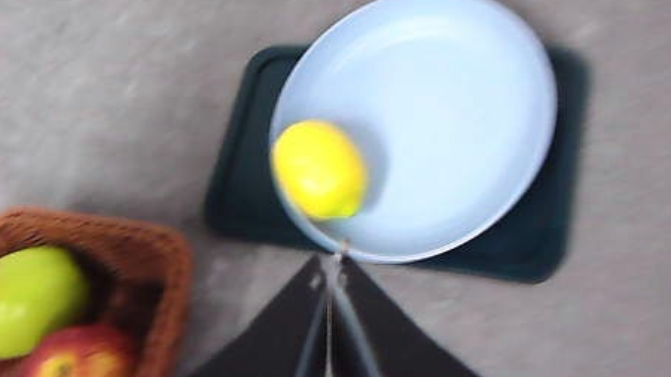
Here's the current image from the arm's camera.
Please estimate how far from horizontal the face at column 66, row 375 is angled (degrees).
6

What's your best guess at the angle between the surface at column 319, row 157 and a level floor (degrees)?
19

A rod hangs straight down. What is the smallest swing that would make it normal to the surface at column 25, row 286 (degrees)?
33

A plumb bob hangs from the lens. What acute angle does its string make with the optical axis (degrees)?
29

